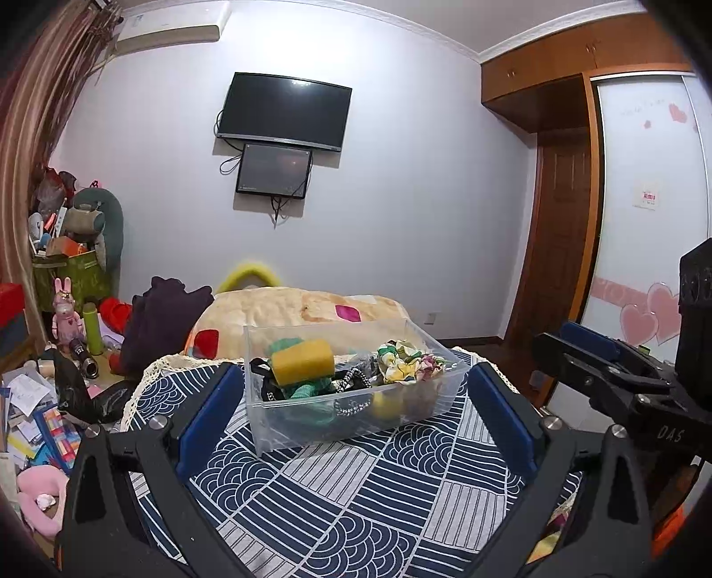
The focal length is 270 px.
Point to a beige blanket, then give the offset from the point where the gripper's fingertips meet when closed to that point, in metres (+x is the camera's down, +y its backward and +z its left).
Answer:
[302,311], offset (0.038, -0.693, 0.163)

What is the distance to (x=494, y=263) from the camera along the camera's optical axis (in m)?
2.106

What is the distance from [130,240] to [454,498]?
1865 millimetres

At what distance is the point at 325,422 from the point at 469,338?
7.454 feet

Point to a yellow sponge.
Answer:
(302, 367)

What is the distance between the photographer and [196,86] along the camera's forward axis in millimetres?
1099

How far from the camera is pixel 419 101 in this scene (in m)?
1.545

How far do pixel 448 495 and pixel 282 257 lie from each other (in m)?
1.531

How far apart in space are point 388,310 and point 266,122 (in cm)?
121.3

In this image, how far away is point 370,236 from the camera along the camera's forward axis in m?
1.711

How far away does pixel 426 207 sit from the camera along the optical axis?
1775mm

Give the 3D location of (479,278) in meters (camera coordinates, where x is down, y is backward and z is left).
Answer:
(-0.071, -2.095, -1.009)

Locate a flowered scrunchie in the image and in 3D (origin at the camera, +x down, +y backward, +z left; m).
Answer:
(405, 367), at (0.084, -0.278, -0.052)

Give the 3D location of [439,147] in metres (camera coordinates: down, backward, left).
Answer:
(-0.982, -1.682, -0.583)

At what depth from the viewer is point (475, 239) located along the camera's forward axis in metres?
1.978

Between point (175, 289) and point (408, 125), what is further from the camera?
point (408, 125)

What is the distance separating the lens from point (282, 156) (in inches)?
53.18

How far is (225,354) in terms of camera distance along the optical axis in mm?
608

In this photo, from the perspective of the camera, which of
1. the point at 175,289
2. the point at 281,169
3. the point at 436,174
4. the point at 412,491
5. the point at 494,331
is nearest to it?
the point at 412,491

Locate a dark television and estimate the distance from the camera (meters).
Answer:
[285,111], 1.279 meters

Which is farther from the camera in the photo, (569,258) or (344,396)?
(569,258)

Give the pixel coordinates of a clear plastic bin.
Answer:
(356, 427)
